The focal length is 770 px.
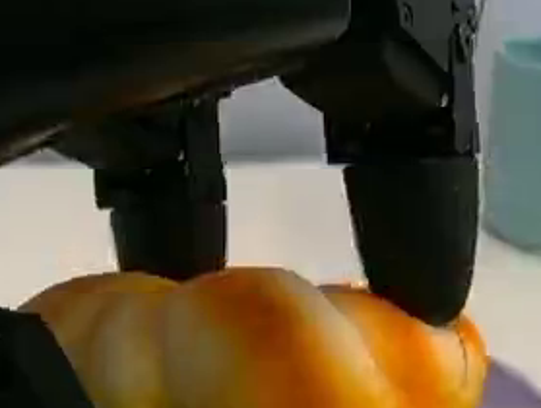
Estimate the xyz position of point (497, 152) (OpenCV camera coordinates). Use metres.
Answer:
(0.115, -0.026, 0.380)

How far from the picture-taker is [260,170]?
46.5 centimetres

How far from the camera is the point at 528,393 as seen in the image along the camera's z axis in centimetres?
23.5

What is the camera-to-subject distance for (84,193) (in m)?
0.422

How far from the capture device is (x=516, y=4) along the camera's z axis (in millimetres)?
470

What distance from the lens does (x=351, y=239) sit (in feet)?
1.263

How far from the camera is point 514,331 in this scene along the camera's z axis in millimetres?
313

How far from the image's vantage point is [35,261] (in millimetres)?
352

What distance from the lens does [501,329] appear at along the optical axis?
315 mm

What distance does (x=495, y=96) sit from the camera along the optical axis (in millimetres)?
374
